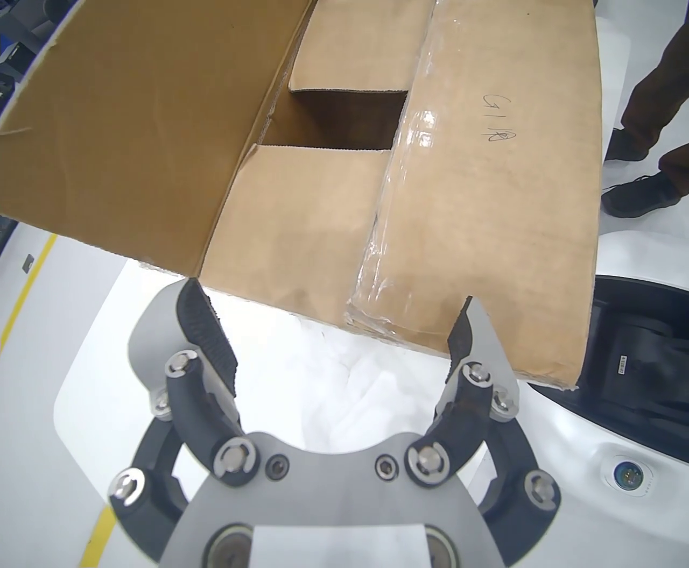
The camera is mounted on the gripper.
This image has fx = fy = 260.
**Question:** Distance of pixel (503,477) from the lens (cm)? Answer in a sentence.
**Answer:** Pixel (503,477) is at a depth of 6.8 centimetres.

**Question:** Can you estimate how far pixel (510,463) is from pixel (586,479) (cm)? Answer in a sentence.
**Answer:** Measured in 3D, the distance from pixel (586,479) to pixel (510,463) is 61.2 centimetres.

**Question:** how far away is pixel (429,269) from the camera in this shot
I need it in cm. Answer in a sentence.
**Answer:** The distance between the lens and pixel (429,269) is 14.0 centimetres.

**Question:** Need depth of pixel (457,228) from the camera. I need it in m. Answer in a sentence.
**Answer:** From the viewpoint of this photo, pixel (457,228) is 0.139 metres away.

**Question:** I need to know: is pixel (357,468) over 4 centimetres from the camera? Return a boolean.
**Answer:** True

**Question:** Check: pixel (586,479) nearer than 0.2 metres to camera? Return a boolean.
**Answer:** False

